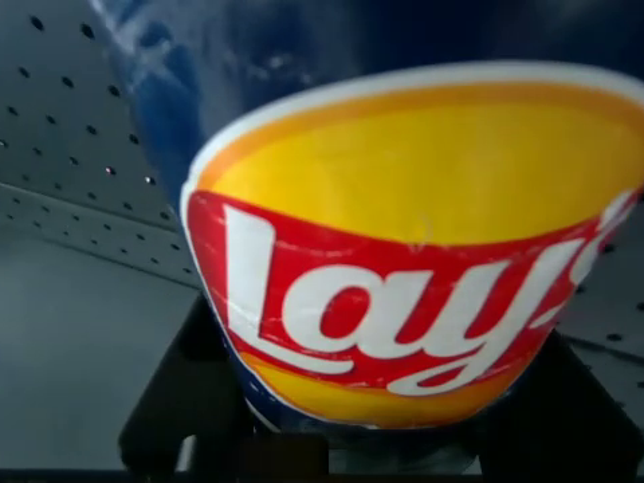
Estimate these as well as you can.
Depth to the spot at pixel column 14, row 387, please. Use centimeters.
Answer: It's 28 cm away.
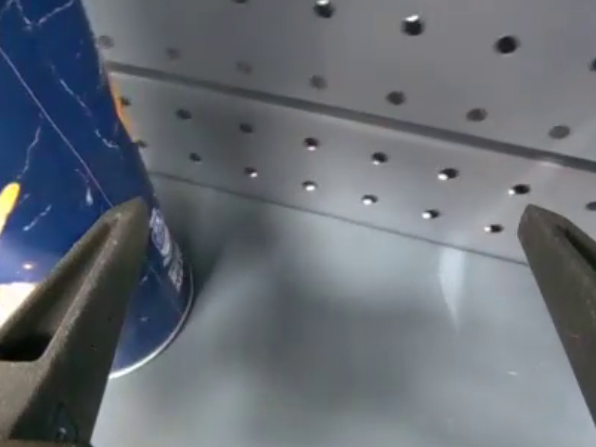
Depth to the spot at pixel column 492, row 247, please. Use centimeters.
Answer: It's 22 cm away.
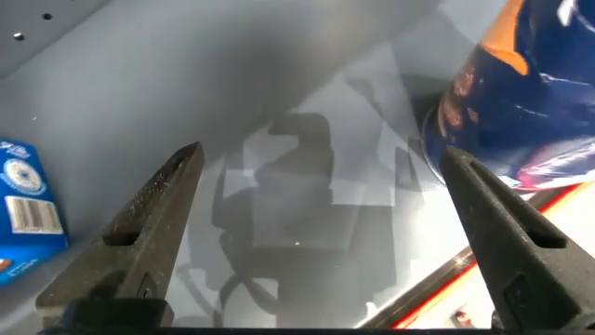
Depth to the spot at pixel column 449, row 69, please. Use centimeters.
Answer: It's 18 cm away.
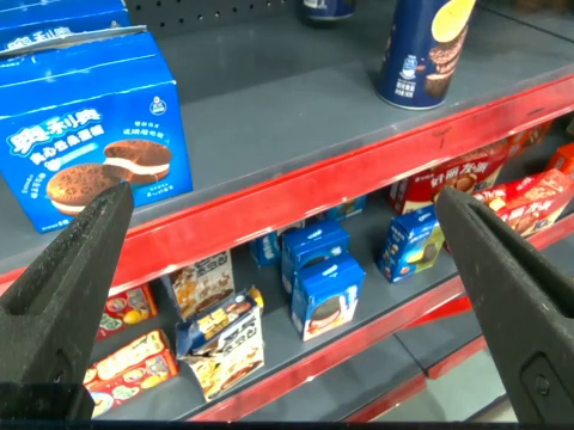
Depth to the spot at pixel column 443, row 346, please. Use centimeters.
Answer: It's 105 cm away.
